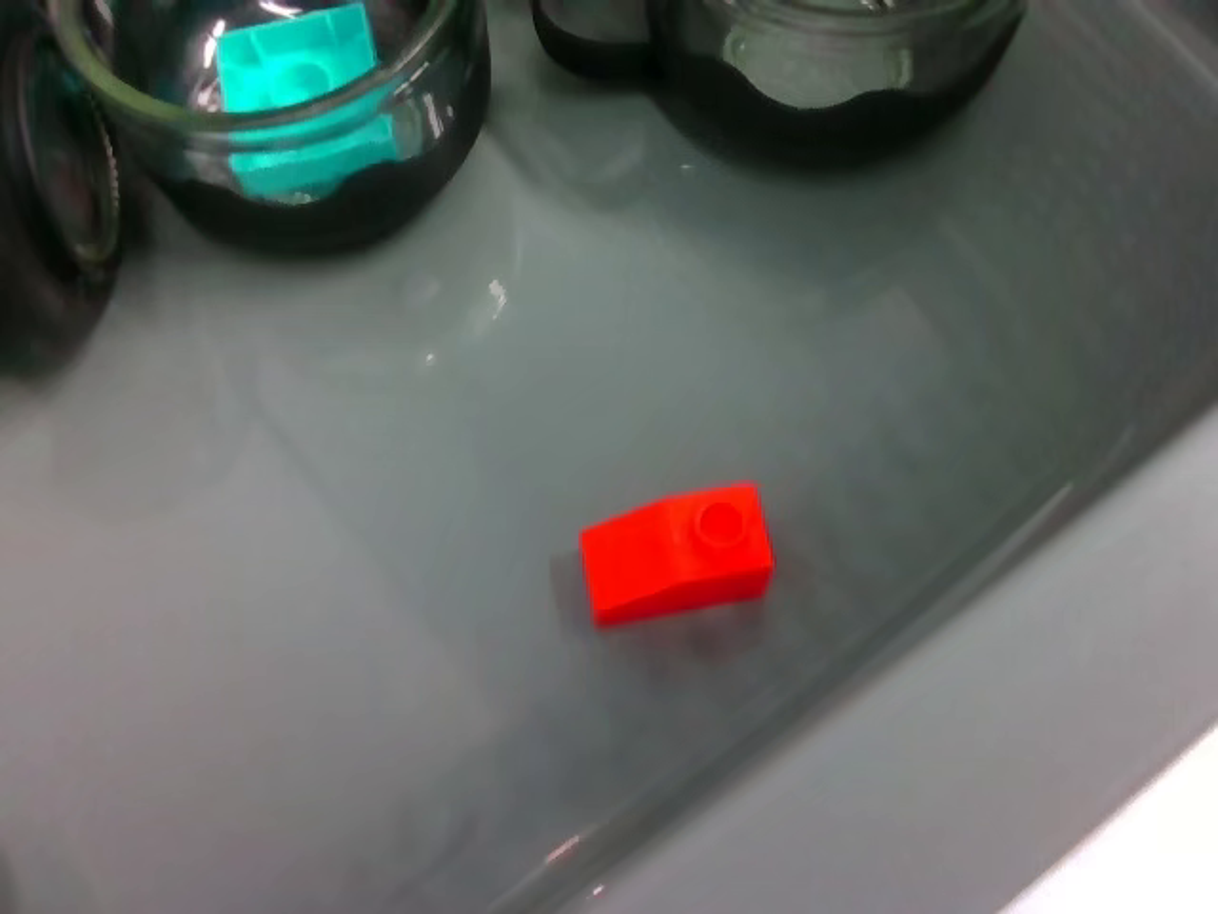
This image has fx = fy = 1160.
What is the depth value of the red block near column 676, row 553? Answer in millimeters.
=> 193 mm
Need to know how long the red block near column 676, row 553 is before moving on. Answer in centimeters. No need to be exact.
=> 3 cm
